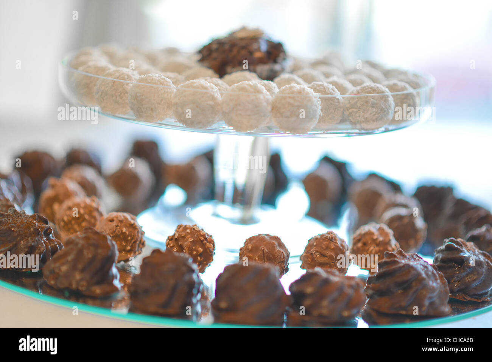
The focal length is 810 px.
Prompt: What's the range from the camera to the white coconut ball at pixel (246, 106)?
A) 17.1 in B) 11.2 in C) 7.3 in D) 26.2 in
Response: A)

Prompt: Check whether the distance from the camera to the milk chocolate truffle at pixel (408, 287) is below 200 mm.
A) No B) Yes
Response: A)

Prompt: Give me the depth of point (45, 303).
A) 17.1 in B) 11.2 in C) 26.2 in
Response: A)

